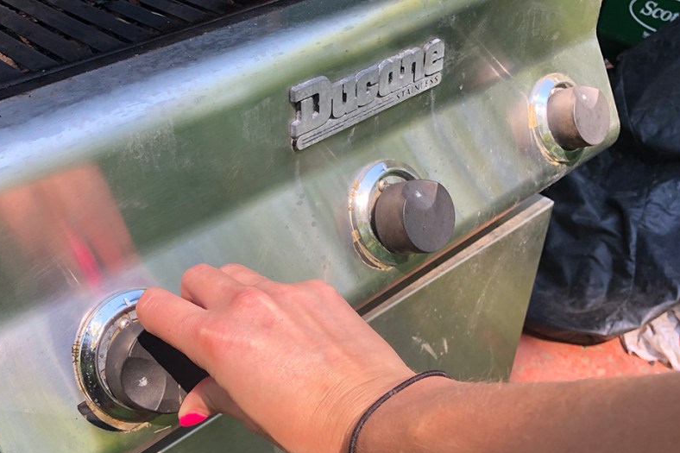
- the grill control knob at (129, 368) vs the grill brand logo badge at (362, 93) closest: grill control knob
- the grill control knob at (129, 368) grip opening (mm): 63
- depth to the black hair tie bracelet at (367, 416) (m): 0.51
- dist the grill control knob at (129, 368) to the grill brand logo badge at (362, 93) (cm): 22
